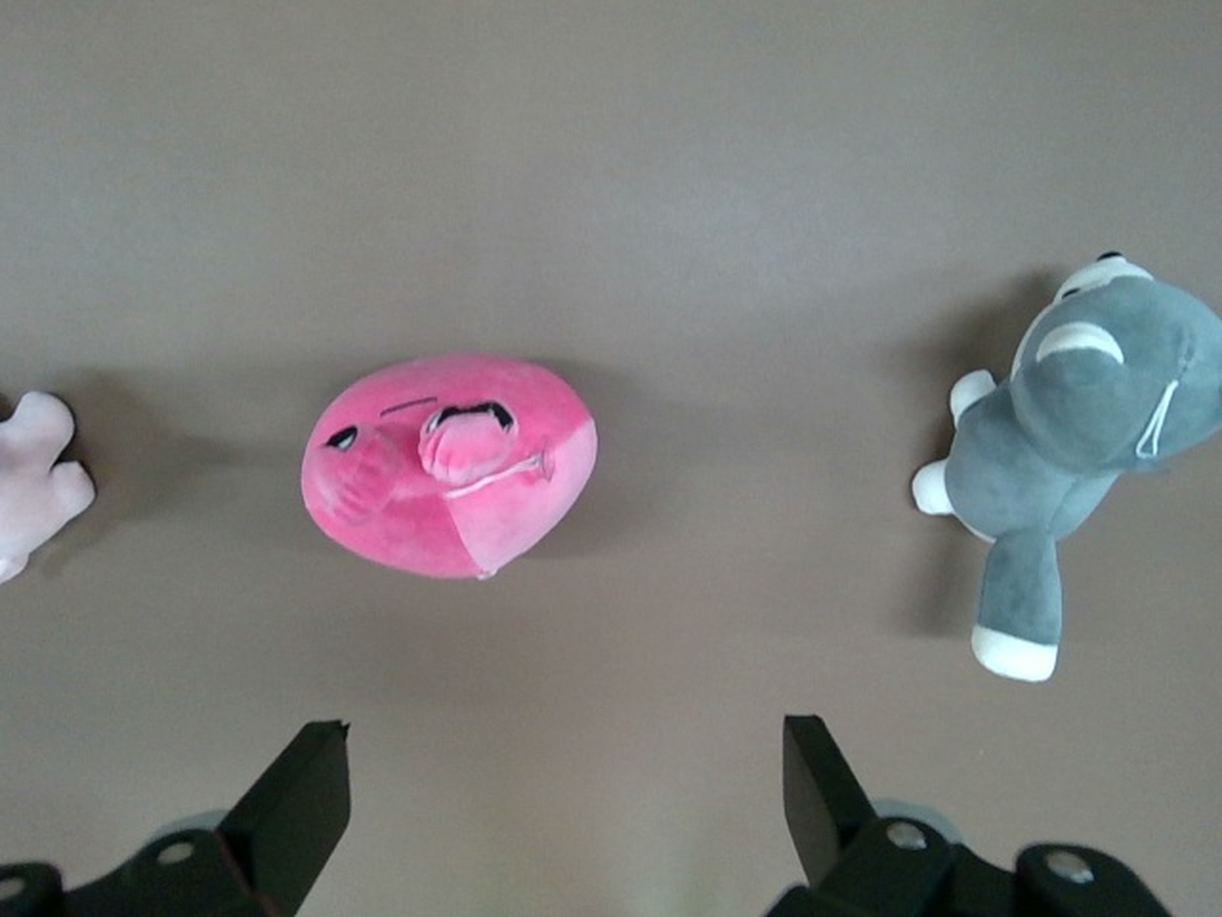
Measured from the camera, what are the coordinates of the pink toy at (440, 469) along x forward, y right, z up? Please use centimeters.
(37.1, -8.8, -0.4)
What are the coordinates, in centimeters, of the husky plush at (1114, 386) in a camera-centered frame with axes x forward, y right, z up?
(40.0, 27.2, 4.1)
